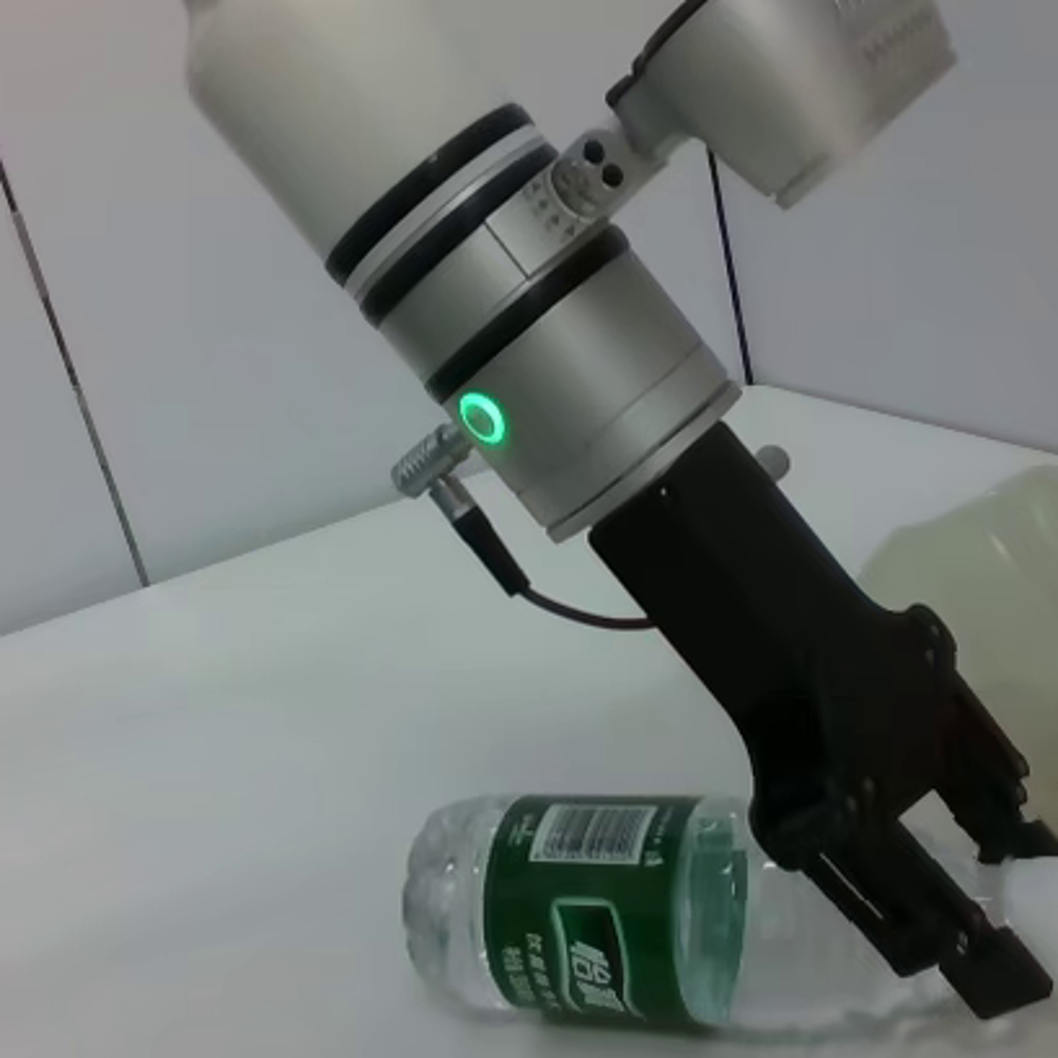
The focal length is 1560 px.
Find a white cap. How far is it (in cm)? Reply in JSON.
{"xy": [1046, 893], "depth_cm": 37.9}
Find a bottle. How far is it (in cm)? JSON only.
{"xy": [619, 909], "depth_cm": 40.5}
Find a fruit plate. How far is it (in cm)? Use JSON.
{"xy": [1028, 570], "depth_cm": 57.6}
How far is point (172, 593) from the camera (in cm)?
87.6
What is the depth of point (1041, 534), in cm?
58.1
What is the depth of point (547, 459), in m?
0.346
